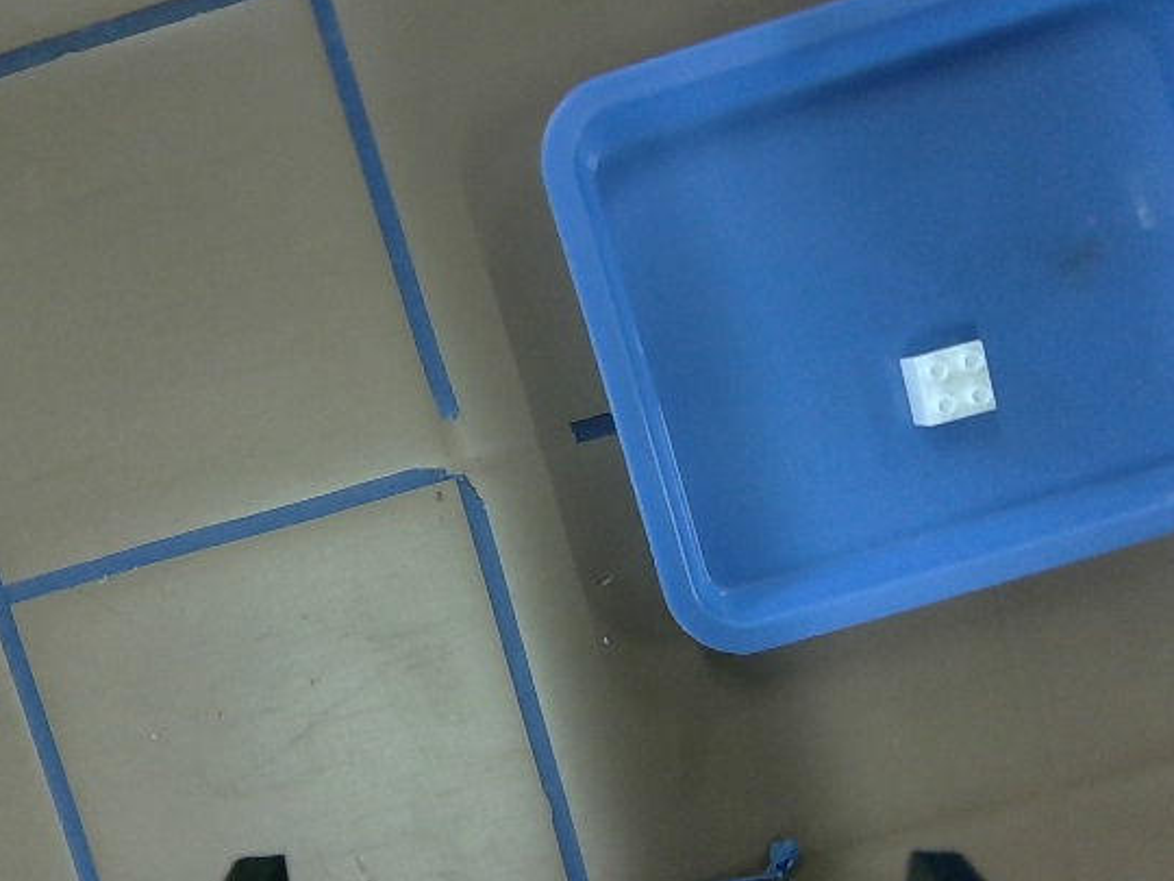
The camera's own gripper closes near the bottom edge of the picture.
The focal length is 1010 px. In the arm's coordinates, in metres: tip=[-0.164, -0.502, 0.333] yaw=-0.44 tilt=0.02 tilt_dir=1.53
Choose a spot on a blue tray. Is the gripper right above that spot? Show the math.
Blue tray: at (835, 192)
Spot straight below the gripper: (557, 560)
Gap right in the image: about 0.134 m
Gap up in the image: about 0.177 m
Image right, in the arm's axes = (cos(yaw), sin(yaw)) = (cos(-0.44), sin(-0.44)) = (0.905, -0.426)
Image up, in the arm's axes = (-sin(yaw), cos(yaw)) = (0.426, 0.905)
Move = gap right * image right + gap up * image up = 0.134 * (0.905, -0.426) + 0.177 * (0.426, 0.905) = (0.197, 0.103) m
Target = tip + move = (-0.164, -0.502) + (0.197, 0.103) = (0.033, -0.399) m
Length of the move = sqrt(0.197^2 + 0.103^2) = 0.222 m
Lined up (within 0.02 m)? 0.222 >= 0.02, so no
